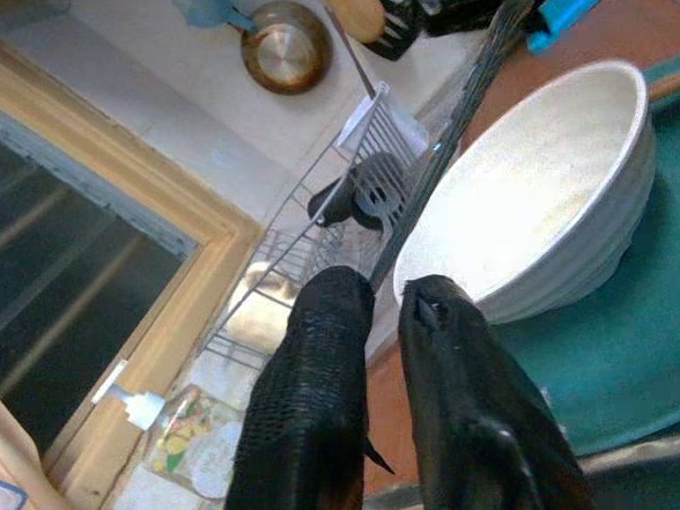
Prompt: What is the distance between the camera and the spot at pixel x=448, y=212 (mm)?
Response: 320 mm

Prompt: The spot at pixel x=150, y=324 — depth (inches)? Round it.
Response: 24 in

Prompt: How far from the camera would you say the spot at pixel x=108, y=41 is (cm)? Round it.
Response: 79 cm

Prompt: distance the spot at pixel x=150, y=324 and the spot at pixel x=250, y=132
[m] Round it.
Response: 0.39 m

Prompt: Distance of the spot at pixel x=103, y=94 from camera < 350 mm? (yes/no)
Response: no

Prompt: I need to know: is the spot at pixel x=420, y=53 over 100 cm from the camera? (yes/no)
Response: no

